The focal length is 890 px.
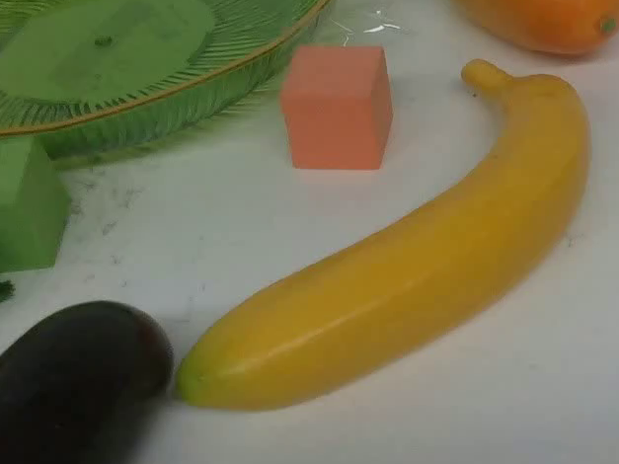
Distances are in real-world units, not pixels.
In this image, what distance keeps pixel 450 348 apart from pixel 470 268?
28 millimetres

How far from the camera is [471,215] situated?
0.279m

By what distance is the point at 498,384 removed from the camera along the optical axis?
26.8 cm

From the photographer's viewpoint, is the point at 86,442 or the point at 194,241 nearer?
the point at 86,442

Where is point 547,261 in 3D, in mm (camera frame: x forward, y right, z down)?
(301, 82, 10)

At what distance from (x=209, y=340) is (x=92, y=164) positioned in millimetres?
138

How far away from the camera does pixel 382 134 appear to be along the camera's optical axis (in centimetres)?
35.7

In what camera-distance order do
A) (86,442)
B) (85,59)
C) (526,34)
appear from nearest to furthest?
(86,442)
(526,34)
(85,59)

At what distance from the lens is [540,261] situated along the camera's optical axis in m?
0.294

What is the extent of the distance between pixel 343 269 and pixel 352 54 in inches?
4.38

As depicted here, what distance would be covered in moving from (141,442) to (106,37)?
9.65 inches

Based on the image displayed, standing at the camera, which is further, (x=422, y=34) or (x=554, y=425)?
(x=422, y=34)

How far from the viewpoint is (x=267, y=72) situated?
0.382 metres

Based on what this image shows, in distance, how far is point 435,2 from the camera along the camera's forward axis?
43.9cm

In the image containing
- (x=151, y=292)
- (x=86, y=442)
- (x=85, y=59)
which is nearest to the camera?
(x=86, y=442)

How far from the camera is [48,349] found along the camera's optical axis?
0.263 meters

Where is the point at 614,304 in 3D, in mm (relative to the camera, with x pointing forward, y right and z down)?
(282, 99, 24)

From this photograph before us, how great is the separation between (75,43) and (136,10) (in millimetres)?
37

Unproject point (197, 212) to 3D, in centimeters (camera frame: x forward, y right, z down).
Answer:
(35.2, -4.2, -0.7)

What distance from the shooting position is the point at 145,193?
366 mm

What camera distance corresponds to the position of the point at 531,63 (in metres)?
0.388

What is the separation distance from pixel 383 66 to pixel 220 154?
7.7cm

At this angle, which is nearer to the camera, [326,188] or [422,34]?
[326,188]
